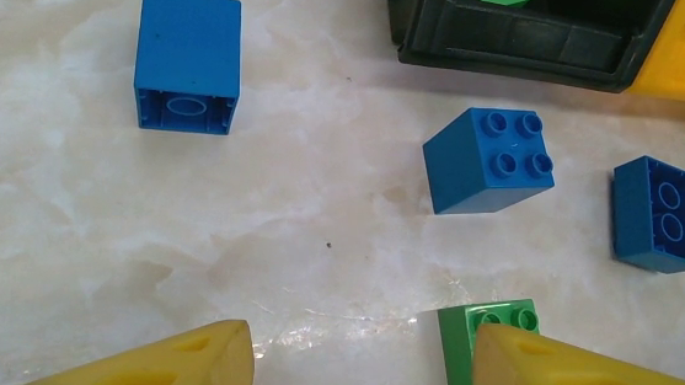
Which side of the green brick near (459, 322) is the tall blue brick near (656, 208) on, left or right?
=> right
Should the camera pan left to bring the tall blue brick near (656, 208) to the centre of the shot?
=> no
